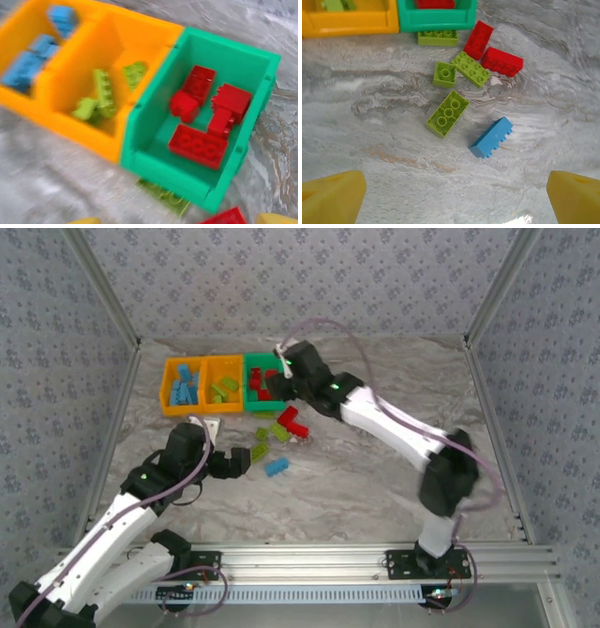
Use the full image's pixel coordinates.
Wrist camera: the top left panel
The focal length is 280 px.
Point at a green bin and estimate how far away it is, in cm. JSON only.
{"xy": [269, 72], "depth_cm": 30.0}
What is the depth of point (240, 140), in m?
0.27
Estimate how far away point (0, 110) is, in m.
0.41
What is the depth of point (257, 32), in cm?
43.2
